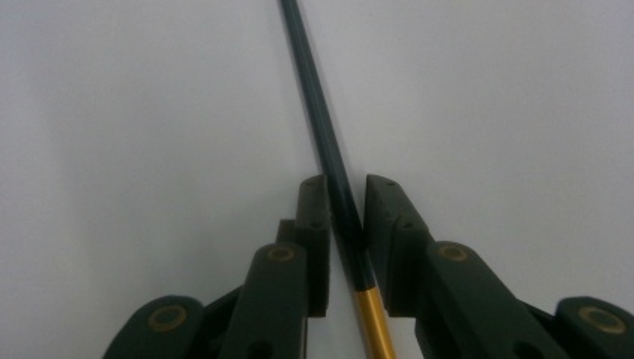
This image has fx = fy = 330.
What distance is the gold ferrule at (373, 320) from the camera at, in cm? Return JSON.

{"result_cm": 9.5}

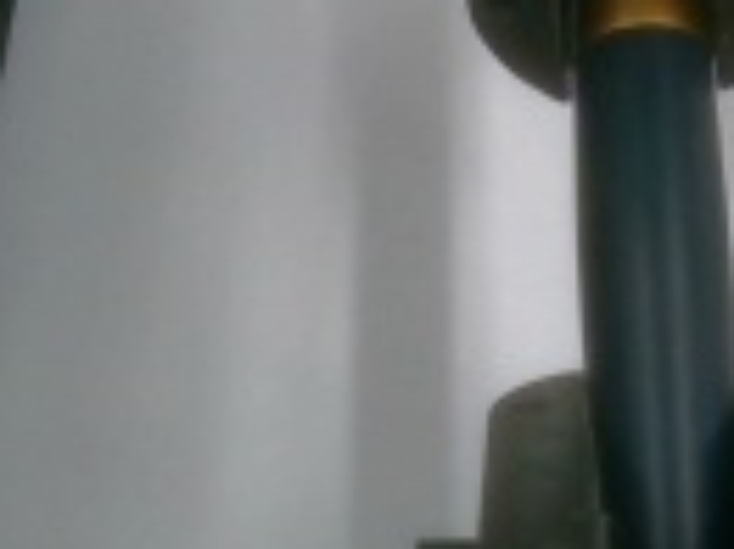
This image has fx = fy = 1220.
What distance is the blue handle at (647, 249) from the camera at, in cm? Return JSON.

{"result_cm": 8.5}

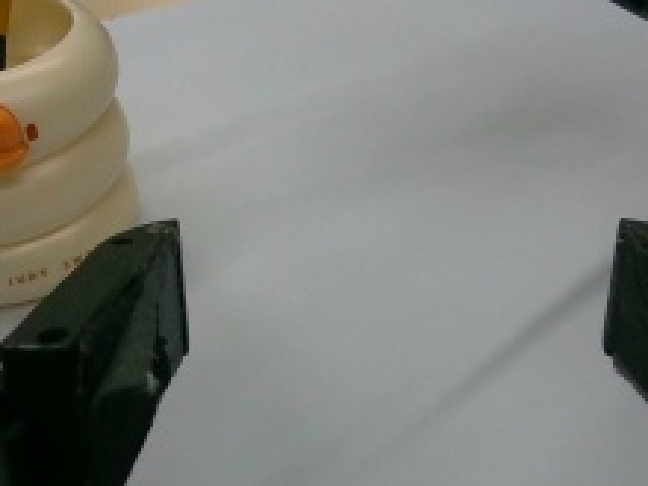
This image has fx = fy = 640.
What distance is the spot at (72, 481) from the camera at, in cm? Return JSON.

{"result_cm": 7.2}

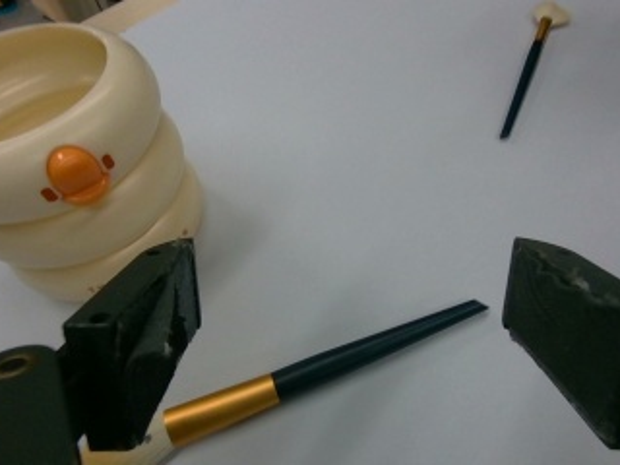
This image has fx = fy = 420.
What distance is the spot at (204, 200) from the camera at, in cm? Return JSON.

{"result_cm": 24.8}

